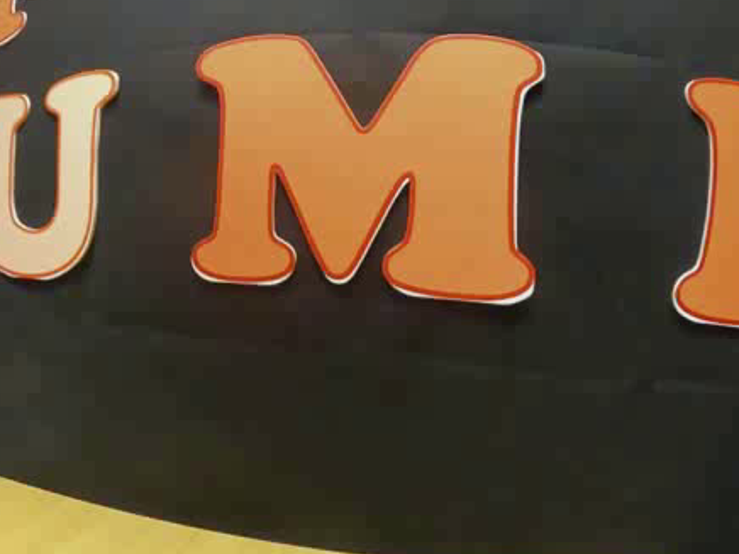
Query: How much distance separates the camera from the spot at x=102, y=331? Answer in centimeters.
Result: About 61.7 cm.
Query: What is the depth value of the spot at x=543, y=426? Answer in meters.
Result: About 0.540 m from the camera.
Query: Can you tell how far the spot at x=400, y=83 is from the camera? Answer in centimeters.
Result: Its depth is about 51.8 cm.
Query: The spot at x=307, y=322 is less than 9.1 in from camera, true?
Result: nope
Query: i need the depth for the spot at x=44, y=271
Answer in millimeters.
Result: Looks like 619 mm.
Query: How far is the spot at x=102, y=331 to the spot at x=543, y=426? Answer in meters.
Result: I'd say 0.537 m.
